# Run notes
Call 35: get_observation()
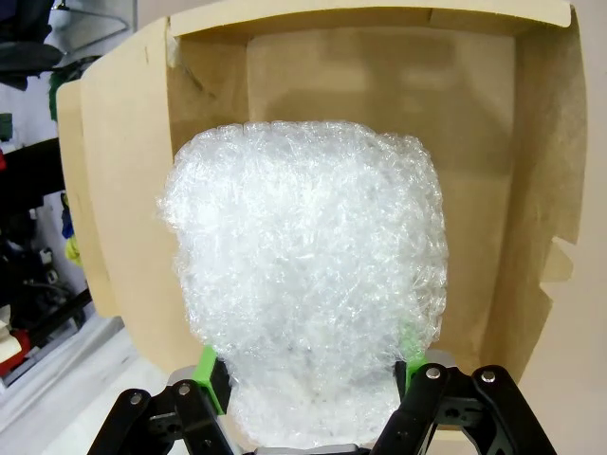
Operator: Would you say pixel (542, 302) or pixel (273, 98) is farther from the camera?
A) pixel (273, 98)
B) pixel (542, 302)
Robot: A
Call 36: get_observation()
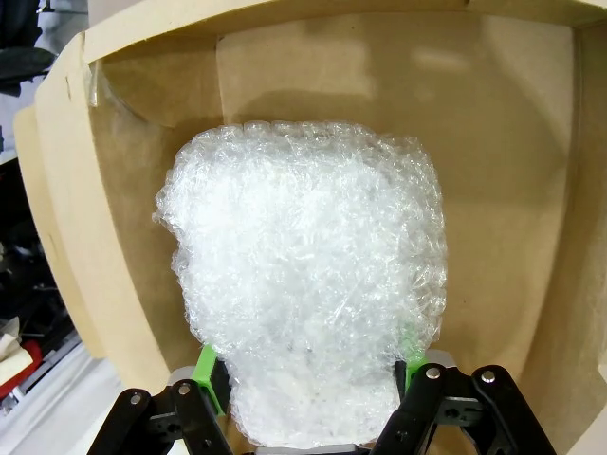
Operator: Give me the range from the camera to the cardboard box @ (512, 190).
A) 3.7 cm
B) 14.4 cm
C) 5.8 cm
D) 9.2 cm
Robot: B
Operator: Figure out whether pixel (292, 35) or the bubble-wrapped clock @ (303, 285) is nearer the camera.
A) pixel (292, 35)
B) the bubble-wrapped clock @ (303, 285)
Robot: B
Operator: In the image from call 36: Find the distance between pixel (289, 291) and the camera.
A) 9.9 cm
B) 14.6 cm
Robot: A
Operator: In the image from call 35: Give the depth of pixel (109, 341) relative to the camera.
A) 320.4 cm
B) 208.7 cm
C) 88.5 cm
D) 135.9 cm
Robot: D
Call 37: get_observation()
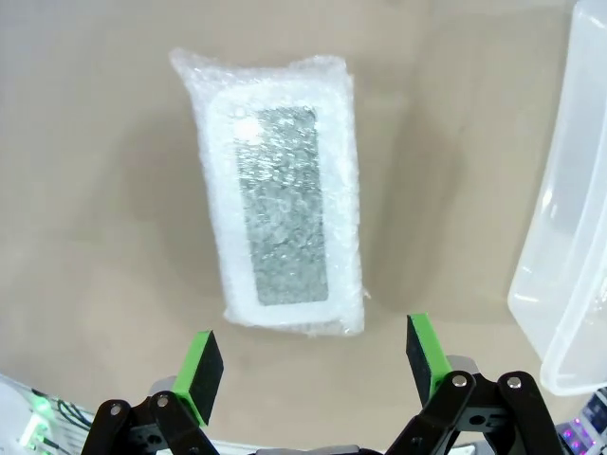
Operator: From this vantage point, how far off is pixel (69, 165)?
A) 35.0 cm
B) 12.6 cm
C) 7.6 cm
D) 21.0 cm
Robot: D
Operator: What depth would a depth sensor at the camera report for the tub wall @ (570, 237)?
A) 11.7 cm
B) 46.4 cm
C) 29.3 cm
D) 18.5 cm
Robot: D
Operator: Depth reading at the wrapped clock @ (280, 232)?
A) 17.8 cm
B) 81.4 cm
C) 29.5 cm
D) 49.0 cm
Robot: A
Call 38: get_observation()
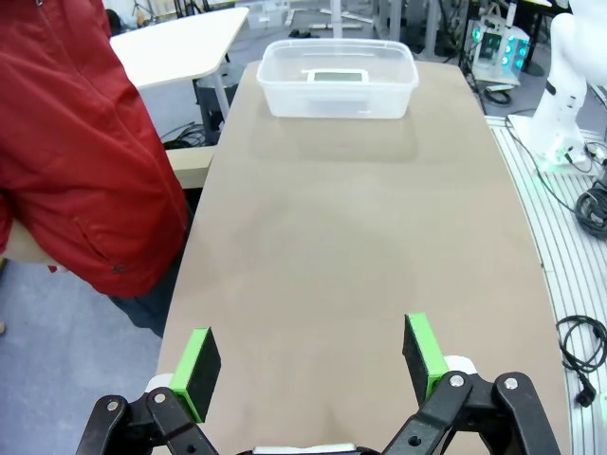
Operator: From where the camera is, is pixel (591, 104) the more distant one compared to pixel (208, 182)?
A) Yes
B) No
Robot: A
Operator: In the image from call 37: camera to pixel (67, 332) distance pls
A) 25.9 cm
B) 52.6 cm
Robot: A
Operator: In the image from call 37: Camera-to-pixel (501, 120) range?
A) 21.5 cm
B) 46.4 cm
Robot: A
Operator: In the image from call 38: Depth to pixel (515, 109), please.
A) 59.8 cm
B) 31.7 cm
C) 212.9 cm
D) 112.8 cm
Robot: C
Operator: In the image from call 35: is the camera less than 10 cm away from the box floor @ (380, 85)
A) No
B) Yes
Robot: A
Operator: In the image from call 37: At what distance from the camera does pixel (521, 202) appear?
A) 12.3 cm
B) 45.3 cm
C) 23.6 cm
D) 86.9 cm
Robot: C
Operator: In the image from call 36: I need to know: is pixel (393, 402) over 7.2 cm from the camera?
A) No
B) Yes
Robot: B
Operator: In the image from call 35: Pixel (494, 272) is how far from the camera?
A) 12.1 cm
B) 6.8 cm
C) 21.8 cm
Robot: C
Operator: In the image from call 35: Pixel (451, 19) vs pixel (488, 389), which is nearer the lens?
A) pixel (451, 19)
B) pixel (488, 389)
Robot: B
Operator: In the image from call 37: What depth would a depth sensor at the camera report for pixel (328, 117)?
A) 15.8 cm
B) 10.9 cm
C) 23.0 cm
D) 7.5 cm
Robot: A
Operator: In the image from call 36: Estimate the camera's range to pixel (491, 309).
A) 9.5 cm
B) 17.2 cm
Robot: B
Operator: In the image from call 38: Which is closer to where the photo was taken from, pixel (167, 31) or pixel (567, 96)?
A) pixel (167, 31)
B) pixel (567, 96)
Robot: B
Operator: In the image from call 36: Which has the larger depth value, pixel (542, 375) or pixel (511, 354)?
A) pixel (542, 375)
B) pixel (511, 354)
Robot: B
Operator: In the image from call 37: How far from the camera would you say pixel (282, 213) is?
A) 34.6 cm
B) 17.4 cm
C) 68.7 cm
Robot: B
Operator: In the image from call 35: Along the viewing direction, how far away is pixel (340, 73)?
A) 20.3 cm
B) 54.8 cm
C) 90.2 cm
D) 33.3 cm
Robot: A
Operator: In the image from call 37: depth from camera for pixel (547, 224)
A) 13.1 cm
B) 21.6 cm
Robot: B
